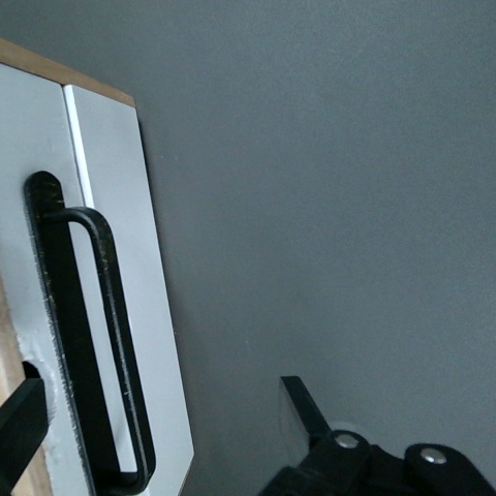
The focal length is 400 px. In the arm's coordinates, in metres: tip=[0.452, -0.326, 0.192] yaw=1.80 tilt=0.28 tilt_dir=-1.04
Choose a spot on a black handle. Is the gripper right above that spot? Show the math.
Black handle: at (52, 219)
Going straight down, the gripper lands at: (237, 284)
Gap right in the picture ~ -0.070 m
Gap up in the picture ~ 0.073 m
Picture right, in the arm's axes = (cos(yaw), sin(yaw)) = (cos(1.80), sin(1.80)) = (-0.227, 0.974)
Picture up, in the arm's axes = (-sin(yaw), cos(yaw)) = (-0.974, -0.227)
Move = gap right * picture right + gap up * picture up = -0.070 * (-0.227, 0.974) + 0.073 * (-0.974, -0.227) = (-0.055, -0.085) m
Target = tip + move = (0.452, -0.326) + (-0.055, -0.085) = (0.397, -0.411) m
Length of the move = sqrt((-0.055)**2 + (-0.085)**2) = 0.101 m
Lined up (within 0.02 m)? 0.101 >= 0.02, so no
